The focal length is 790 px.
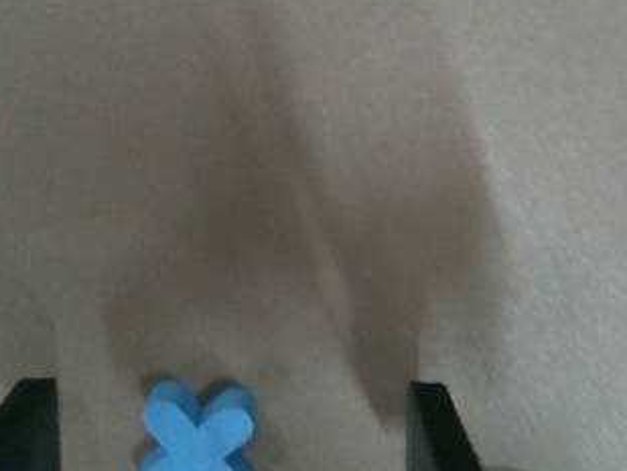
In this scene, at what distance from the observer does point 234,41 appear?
14.1cm

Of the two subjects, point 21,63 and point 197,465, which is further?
point 197,465

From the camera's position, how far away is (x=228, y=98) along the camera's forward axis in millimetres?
145

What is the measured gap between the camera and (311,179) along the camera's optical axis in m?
0.150

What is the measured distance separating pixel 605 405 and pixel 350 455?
2.08 inches

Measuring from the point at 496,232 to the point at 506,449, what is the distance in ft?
0.155

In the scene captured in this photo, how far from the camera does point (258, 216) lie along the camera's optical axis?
0.500 feet

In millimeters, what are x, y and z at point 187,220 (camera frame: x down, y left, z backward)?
(-3, 24, -153)

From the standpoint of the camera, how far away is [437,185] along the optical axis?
0.493ft

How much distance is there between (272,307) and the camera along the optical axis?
159mm

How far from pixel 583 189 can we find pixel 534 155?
0.038 feet

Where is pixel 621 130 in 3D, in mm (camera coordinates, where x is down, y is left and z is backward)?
(-20, -57, -147)

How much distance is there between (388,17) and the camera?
14.0cm

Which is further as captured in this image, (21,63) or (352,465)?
(352,465)

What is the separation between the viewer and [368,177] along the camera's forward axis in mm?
150

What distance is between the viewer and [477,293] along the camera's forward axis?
15.8 cm

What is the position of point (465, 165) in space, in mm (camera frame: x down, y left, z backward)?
(-13, -29, -149)

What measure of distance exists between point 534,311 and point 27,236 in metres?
0.101

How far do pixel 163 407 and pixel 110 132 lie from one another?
0.055m

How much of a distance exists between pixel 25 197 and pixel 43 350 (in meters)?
0.032

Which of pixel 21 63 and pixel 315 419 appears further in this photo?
pixel 315 419
